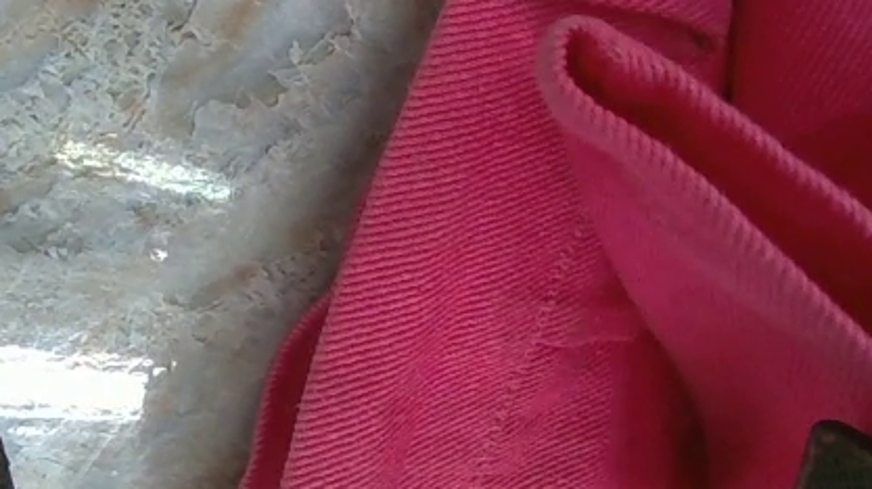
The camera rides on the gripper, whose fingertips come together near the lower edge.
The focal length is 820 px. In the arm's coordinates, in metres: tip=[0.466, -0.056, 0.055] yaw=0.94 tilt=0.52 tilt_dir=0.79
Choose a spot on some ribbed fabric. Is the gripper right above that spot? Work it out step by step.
Ribbed fabric: pixel (697, 212)
Spot straight below the gripper: (258, 265)
Error right in the image: about 0.043 m
Error up in the image: about 0.022 m
Image right, in the arm's axes = (cos(yaw), sin(yaw)) = (cos(0.94), sin(0.94)) = (0.590, 0.808)
Image up, in the arm's axes = (-sin(yaw), cos(yaw)) = (-0.808, 0.590)
Move = error right * image right + error up * image up = 0.043 * (0.590, 0.808) + 0.022 * (-0.808, 0.590) = (0.008, 0.048) m
New position = tip + move = (0.466, -0.056) + (0.008, 0.048) = (0.474, -0.008) m
Distance to move = sqrt(0.008^2 + 0.048^2) = 0.049 m
Lined up (within 0.02 m)? 0.049 >= 0.02, so no
